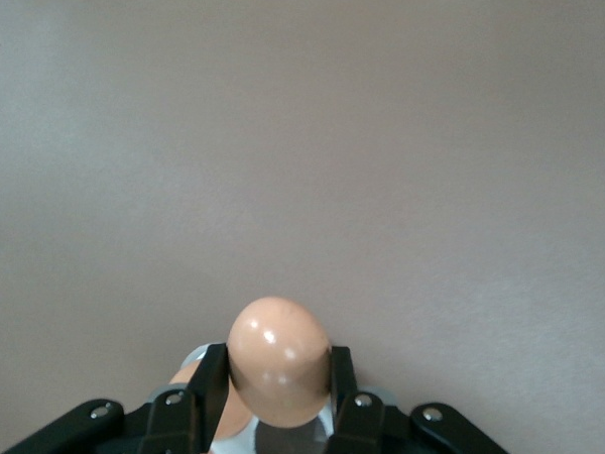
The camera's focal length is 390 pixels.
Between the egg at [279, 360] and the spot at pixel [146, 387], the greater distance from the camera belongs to the spot at pixel [146, 387].
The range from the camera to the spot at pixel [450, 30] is 0.279 meters.
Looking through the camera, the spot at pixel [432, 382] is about 0.211 meters away.
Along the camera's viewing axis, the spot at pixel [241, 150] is 0.305 meters out.
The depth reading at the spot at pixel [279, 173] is 0.287 meters.
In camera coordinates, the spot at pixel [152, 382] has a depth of 0.265 meters.
